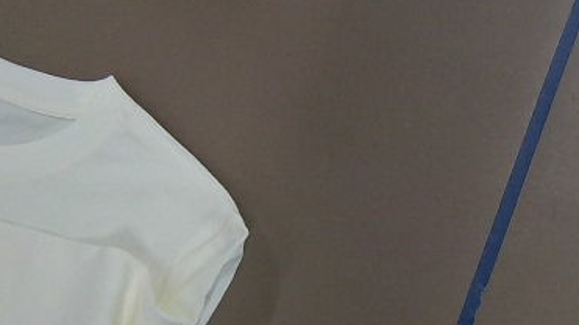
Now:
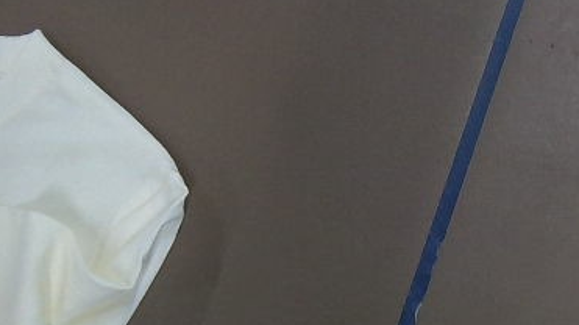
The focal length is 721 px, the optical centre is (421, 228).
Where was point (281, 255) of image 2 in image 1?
[333, 295]
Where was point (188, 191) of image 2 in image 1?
[248, 232]
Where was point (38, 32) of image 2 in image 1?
[111, 78]
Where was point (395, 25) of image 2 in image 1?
[445, 80]
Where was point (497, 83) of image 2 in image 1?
[540, 138]
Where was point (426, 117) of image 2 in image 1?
[473, 168]
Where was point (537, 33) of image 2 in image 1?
out of view
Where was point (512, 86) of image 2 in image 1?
[555, 141]
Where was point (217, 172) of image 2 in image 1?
[274, 215]
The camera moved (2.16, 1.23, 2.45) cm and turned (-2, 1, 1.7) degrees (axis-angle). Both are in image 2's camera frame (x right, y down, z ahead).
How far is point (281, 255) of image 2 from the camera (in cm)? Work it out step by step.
Match in image 1: (333, 295)
Lens distortion: small
Without the rotation = (333, 295) rotated by (2, -1, -1.7) degrees = (322, 273)
Shift in x = 322 - 281 = 41 px
Pixels from centre = 322 - 421 = -99 px
Depth = (focal length * move right - pixels from centre * move ahead) / shift = (721 * 2.16 - (-99) * 2.45) / 41 = (1557.36 - (-242.55)) / 41 = 1799.91 / 41 = 43.9 cm
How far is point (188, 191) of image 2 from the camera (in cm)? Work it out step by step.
Match in image 1: (248, 232)
Lens distortion: small
Without the rotation = (248, 232) rotated by (2, -1, -1.7) degrees = (234, 212)
Shift in x = 234 - 188 = 46 px
Pixels from centre = 234 - 421 = -187 px
Depth = (focal length * move right - pixels from centre * move ahead) / shift = (721 * 2.16 - (-187) * 2.45) / 46 = (1557.36 - (-458.15)) / 46 = 2015.51 / 46 = 43.8 cm
